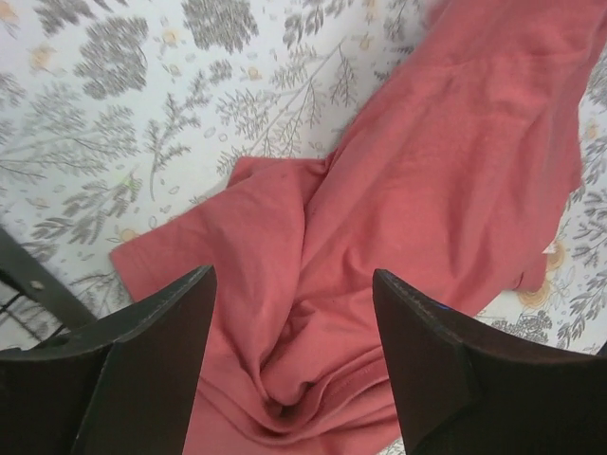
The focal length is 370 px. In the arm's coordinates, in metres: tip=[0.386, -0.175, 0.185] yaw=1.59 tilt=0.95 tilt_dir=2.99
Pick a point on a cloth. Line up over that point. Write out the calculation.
Cloth: pixel (443, 189)
Spot straight below the gripper: (255, 264)
Error right in the picture ≈ 0.157 m
Error up in the picture ≈ 0.062 m
Picture right, in the arm's axes = (cos(yaw), sin(yaw)) = (cos(1.59), sin(1.59)) = (-0.019, 1.000)
Picture up, in the arm's axes = (-sin(yaw), cos(yaw)) = (-1.000, -0.019)
Move = error right × picture right + error up × picture up = 0.157 × (-0.019, 1.000) + 0.062 × (-1.000, -0.019) = (-0.065, 0.156) m
New position = tip + move = (0.386, -0.175) + (-0.065, 0.156) = (0.321, -0.019) m
Length of the move = √((-0.065)² + 0.156²) = 0.169 m
Already lined up (within 0.02 m)? 0.169 ≥ 0.02, so no
